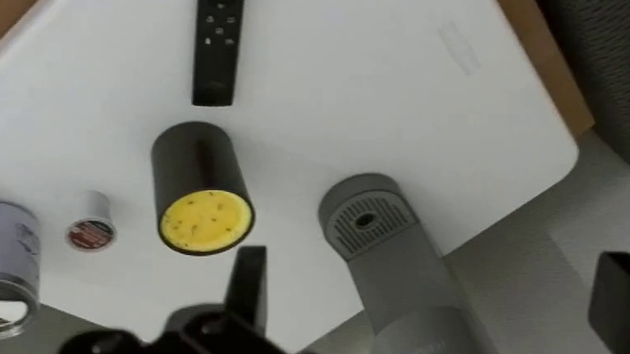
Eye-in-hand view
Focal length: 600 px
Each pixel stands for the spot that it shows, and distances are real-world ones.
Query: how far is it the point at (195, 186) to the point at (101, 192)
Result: 147 mm.
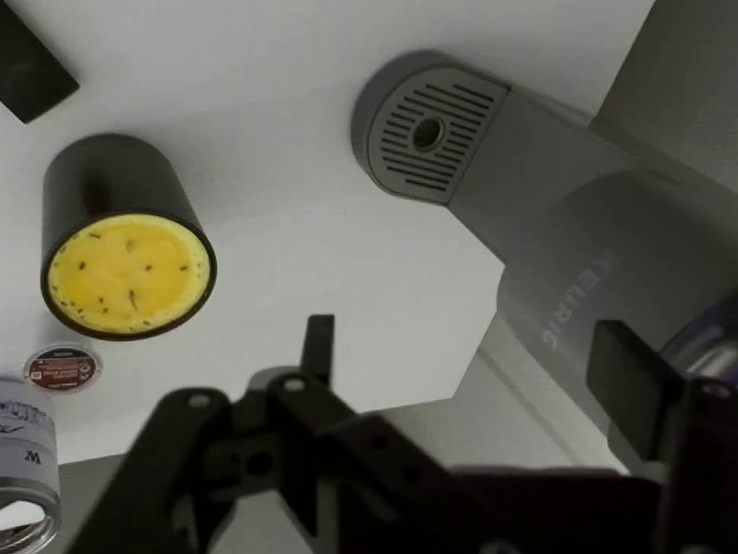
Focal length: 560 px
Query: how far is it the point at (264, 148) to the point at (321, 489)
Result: 342 mm.
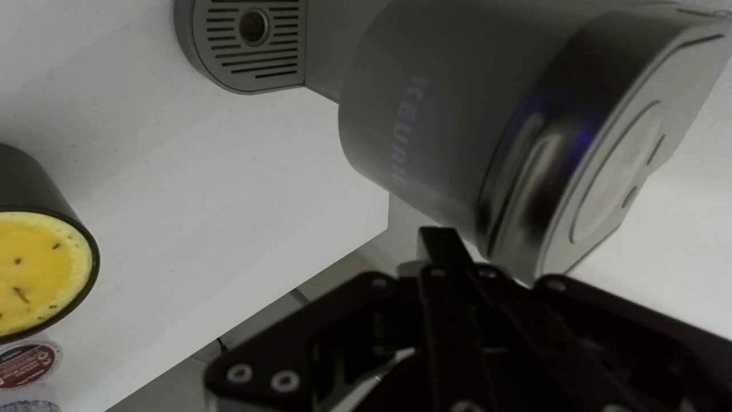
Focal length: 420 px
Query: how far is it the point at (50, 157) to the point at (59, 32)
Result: 88 mm.
